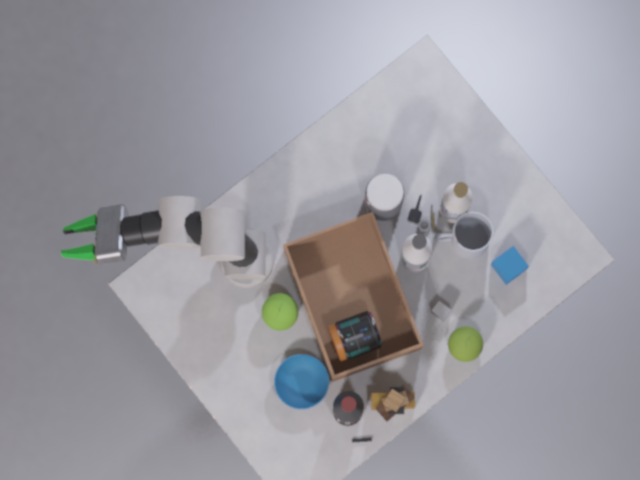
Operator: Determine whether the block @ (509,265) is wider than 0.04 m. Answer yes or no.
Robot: Yes
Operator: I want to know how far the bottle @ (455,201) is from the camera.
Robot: 3.94 m
